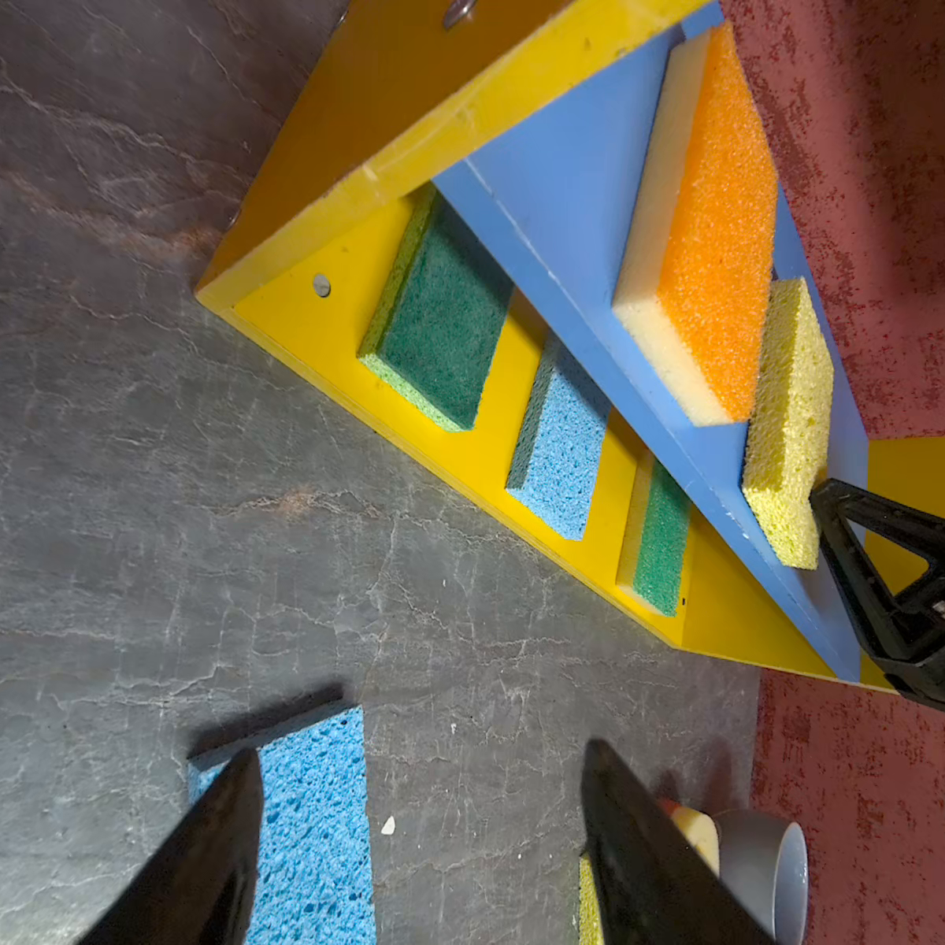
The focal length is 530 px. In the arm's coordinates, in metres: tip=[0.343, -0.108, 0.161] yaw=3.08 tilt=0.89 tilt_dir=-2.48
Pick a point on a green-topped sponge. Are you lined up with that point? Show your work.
Green-topped sponge: at (441, 309)
Spot straight below the gripper: (146, 634)
Error right in the picture ~ 0.126 m
Error up in the picture ~ 0.141 m
Picture right, in the arm's axes = (cos(yaw), sin(yaw)) = (cos(3.08), sin(3.08)) = (-0.998, 0.062)
Picture up, in the arm's axes = (-sin(yaw), cos(yaw)) = (-0.062, -0.998)
Move = error right * picture right + error up * picture up = 0.126 * (-0.998, 0.062) + 0.141 * (-0.062, -0.998) = (-0.134, -0.133) m
Goal = tip + move = (0.343, -0.108) + (-0.134, -0.133) = (0.209, -0.241) m
Distance to move = sqrt((-0.134)**2 + (-0.133)**2) = 0.189 m
Lined up (within 0.02 m)? 0.189 >= 0.02, so no
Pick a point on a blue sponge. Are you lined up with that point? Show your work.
Blue sponge: at (557, 457)
Spot straight below the gripper: (146, 634)
Error right in the picture ~ 0.238 m
Error up in the picture ~ 0.076 m
Picture right, in the arm's axes = (cos(yaw), sin(yaw)) = (cos(3.08), sin(3.08)) = (-0.998, 0.062)
Picture up, in the arm's axes = (-sin(yaw), cos(yaw)) = (-0.062, -0.998)
Move = error right * picture right + error up * picture up = 0.238 * (-0.998, 0.062) + 0.076 * (-0.062, -0.998) = (-0.242, -0.061) m
Goal = tip + move = (0.343, -0.108) + (-0.242, -0.061) = (0.101, -0.169) m
Distance to move = sqrt((-0.242)**2 + (-0.061)**2) = 0.250 m
Lined up (within 0.02 m)? 0.250 >= 0.02, so no
